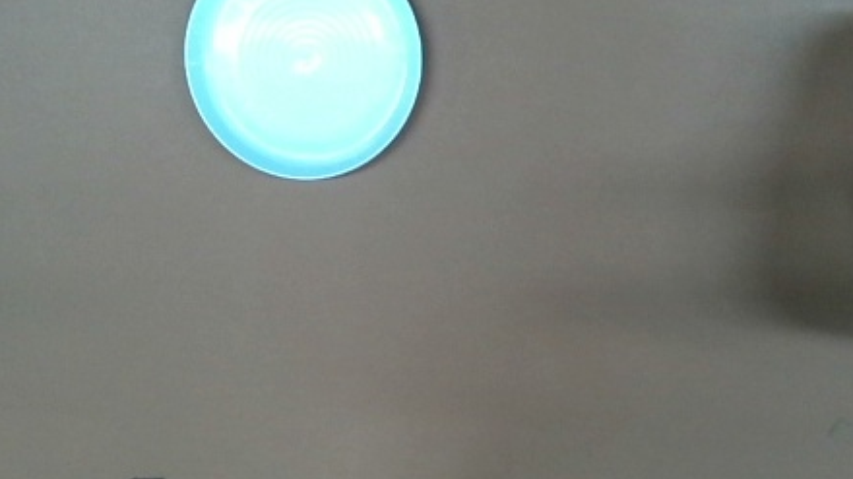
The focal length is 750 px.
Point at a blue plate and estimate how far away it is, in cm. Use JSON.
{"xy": [303, 43], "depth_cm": 58.3}
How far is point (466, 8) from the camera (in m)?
0.578
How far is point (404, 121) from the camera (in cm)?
58.5
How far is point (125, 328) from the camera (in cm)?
64.6
